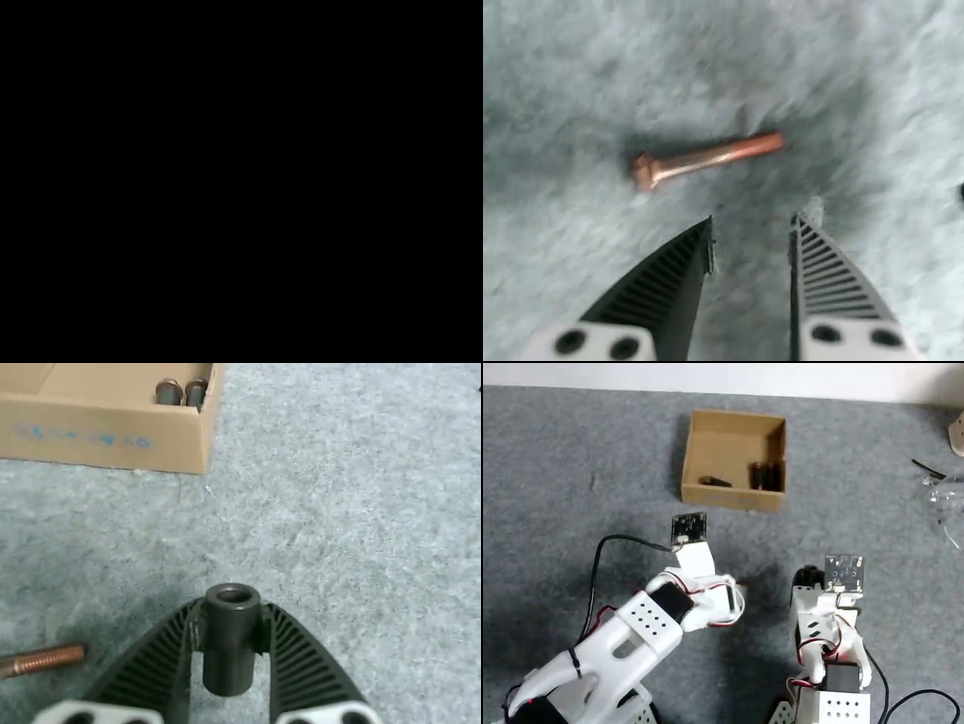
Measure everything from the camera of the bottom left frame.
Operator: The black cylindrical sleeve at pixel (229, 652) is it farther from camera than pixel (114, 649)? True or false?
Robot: false
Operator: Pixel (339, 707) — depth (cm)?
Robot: I'd say 7.5 centimetres.
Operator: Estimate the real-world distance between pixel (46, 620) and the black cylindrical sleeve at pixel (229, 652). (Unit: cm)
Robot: I get 11.7 centimetres.
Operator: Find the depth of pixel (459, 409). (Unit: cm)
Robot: Pixel (459, 409) sits about 28.5 centimetres away.
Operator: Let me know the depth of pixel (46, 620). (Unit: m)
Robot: The depth is 0.177 metres.
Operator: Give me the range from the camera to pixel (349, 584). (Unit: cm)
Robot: 19.4 centimetres, roughly.
